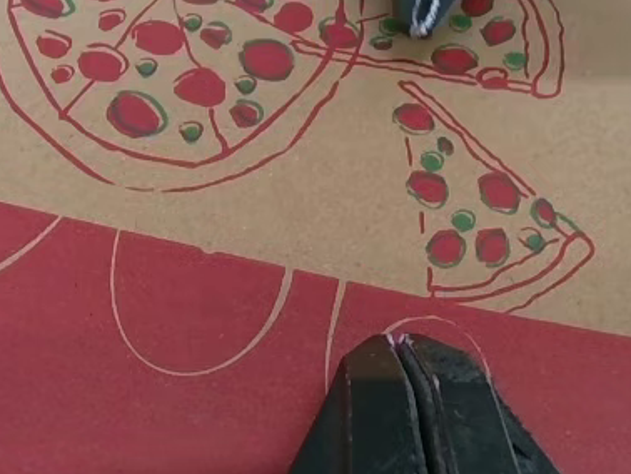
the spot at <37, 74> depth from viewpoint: 131 mm
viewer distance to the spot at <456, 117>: 127 mm
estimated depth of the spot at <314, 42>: 136 mm
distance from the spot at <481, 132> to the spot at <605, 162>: 23 mm
